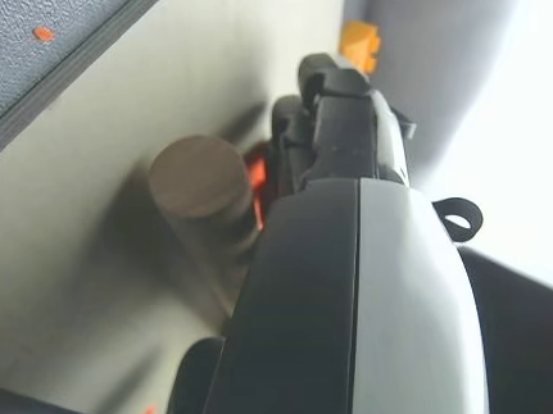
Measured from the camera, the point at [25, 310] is 94 mm away.
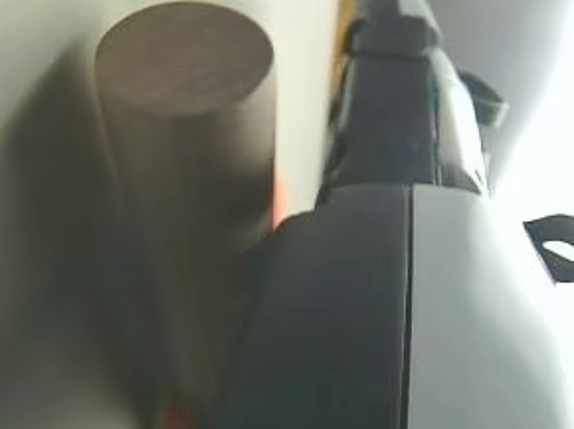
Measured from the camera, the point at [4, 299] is 95 mm away.
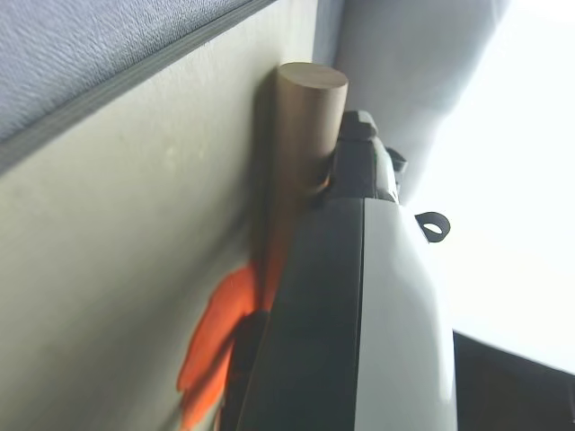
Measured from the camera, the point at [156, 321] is 86 mm away.
